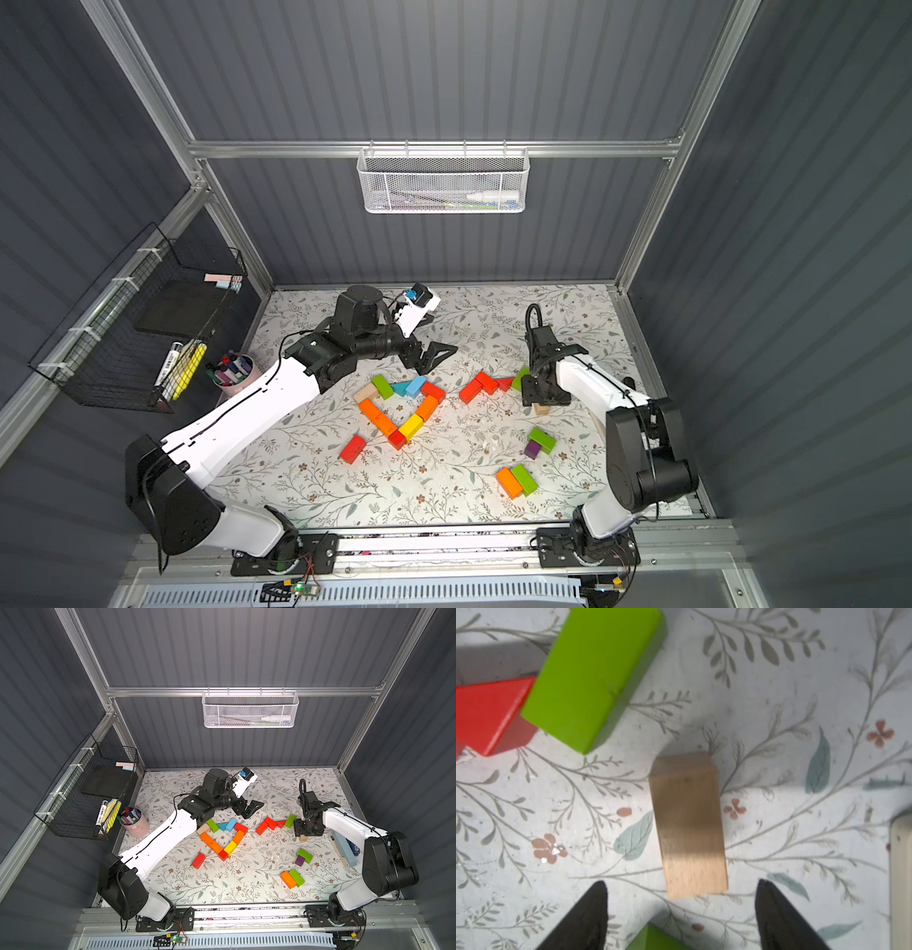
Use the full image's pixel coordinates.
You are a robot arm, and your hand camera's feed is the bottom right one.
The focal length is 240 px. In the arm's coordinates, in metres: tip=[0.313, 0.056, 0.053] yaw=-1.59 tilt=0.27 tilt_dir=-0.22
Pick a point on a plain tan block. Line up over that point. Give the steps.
Plain tan block: pixel (689, 825)
Going straight down, the gripper lands at: (685, 867)
Offset right in the picture ≈ 0.002 m
Offset up in the picture ≈ 0.020 m
Picture right, in the arm's axes = (cos(yaw), sin(yaw)) = (cos(-1.59), sin(-1.59)) = (-0.019, -1.000)
Picture up, in the arm's axes = (-sin(yaw), cos(yaw)) = (1.000, -0.019)
Move = offset right × picture right + offset up × picture up = 0.002 × (-0.019, -1.000) + 0.020 × (1.000, -0.019) = (0.020, -0.002) m
New position = tip + move = (0.313, 0.056) + (0.020, -0.002) = (0.333, 0.054) m
Length of the move = √(0.020² + (-0.002)²) = 0.02010 m
Already lined up (within 0.02 m)? 0.02010 ≥ 0.02, so no
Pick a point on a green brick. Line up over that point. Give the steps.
Green brick: pixel (595, 656)
Going straight down, the gripper lands at: (685, 867)
Offset right in the picture ≈ -0.035 m
Offset up in the picture ≈ 0.085 m
Picture right, in the arm's axes = (cos(yaw), sin(yaw)) = (cos(-1.59), sin(-1.59)) = (-0.019, -1.000)
Picture up, in the arm's axes = (-sin(yaw), cos(yaw)) = (1.000, -0.019)
Move = offset right × picture right + offset up × picture up = -0.035 × (-0.019, -1.000) + 0.085 × (1.000, -0.019) = (0.086, 0.033) m
New position = tip + move = (0.313, 0.056) + (0.086, 0.033) = (0.399, 0.089) m
Length of the move = √(0.086² + 0.033²) = 0.092 m
Already lined up (within 0.02 m)? 0.092 ≥ 0.02, so no
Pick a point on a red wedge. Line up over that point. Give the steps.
Red wedge: pixel (472, 712)
Going straight down, the gripper lands at: (685, 867)
Offset right in the picture ≈ -0.084 m
Offset up in the picture ≈ 0.066 m
Picture right, in the arm's axes = (cos(yaw), sin(yaw)) = (cos(-1.59), sin(-1.59)) = (-0.019, -1.000)
Picture up, in the arm's axes = (-sin(yaw), cos(yaw)) = (1.000, -0.019)
Move = offset right × picture right + offset up × picture up = -0.084 × (-0.019, -1.000) + 0.066 × (1.000, -0.019) = (0.068, 0.083) m
New position = tip + move = (0.313, 0.056) + (0.068, 0.083) = (0.381, 0.139) m
Length of the move = √(0.068² + 0.083²) = 0.107 m
Already lined up (within 0.02 m)? 0.107 ≥ 0.02, so no
